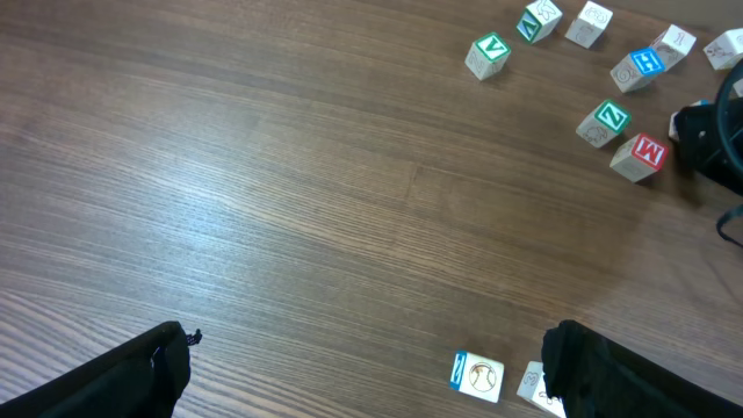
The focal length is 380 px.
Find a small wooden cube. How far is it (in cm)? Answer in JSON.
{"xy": [489, 53], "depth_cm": 38.3}
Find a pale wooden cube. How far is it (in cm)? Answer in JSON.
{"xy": [641, 156], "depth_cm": 35.4}
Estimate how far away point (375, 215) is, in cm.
35.0
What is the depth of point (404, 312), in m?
0.325
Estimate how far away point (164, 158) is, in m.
0.355
